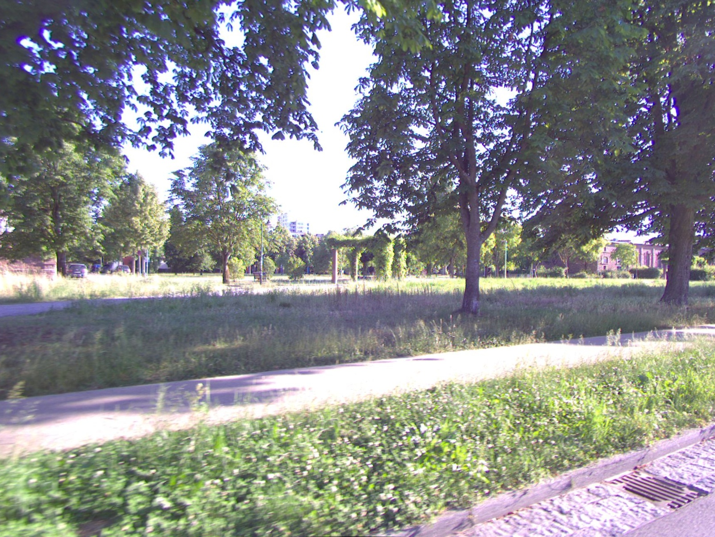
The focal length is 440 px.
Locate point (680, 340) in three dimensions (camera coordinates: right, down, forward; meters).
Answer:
(5.14, 1.10, 7.01)

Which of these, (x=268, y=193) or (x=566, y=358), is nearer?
(x=566, y=358)

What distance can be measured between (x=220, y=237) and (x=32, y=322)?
23581 millimetres

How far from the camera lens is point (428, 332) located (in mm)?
7734

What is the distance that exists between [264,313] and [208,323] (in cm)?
174

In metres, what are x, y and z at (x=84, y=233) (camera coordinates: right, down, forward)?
(-17.22, -2.08, 27.71)

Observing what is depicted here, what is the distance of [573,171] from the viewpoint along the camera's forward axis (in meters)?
11.9

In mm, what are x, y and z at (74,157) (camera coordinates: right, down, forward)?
(-16263, -6120, 25287)

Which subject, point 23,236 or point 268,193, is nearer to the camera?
point 23,236

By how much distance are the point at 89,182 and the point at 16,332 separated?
2272 centimetres

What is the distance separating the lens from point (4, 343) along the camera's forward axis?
5.53m

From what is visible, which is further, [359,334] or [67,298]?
[67,298]

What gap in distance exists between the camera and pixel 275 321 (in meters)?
8.14

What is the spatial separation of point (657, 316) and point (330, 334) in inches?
361

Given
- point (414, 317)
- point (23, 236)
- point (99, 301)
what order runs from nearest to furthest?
point (414, 317), point (99, 301), point (23, 236)

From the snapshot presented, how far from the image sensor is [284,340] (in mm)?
6768

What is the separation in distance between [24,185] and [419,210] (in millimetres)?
22910

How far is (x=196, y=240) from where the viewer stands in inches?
1382

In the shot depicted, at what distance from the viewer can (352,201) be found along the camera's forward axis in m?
12.5

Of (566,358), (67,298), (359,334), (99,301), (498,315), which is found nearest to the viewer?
(566,358)

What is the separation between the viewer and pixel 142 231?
44.0 metres

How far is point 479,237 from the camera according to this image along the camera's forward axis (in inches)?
428

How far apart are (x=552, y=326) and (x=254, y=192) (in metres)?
25.1
